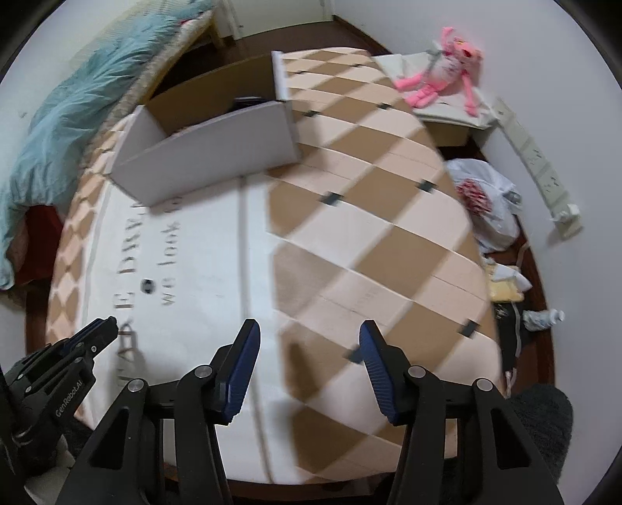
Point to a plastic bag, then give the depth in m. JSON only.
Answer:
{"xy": [482, 194], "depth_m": 0.441}

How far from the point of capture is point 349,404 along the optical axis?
0.458 ft

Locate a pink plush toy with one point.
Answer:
(443, 74)

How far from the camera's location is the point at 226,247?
0.19 metres

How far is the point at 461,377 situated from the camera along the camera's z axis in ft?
0.43

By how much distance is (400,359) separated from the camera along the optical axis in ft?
0.26

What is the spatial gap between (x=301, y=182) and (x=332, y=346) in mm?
134

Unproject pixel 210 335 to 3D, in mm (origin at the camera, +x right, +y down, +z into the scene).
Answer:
(-75, 54, 166)

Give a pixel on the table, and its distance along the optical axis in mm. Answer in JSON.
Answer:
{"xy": [389, 241], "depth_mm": 171}

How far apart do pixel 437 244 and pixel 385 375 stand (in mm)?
128

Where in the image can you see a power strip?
(540, 163)

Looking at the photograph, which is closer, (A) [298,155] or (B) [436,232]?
(B) [436,232]

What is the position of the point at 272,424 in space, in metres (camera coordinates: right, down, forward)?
(-0.026, 0.112, 0.141)

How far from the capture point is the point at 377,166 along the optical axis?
0.633ft

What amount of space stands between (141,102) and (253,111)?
0.78m

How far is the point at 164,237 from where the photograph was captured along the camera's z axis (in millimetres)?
200

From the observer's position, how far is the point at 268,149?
179 millimetres

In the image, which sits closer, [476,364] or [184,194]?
[476,364]

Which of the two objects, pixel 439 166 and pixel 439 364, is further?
pixel 439 166

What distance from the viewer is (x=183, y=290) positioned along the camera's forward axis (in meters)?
0.18

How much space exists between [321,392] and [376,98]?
0.30 m
